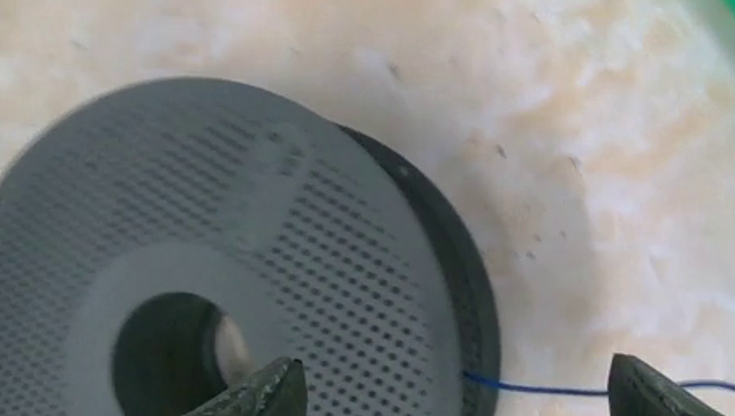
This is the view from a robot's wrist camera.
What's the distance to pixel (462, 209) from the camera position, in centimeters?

approximately 28.0 cm

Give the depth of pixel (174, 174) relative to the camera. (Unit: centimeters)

approximately 25.0 cm

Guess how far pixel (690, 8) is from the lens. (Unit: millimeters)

approximately 252 mm

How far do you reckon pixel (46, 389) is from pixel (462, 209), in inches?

approximately 6.5 in

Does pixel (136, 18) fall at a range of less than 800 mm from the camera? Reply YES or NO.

YES

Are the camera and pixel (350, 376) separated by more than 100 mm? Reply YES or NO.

YES

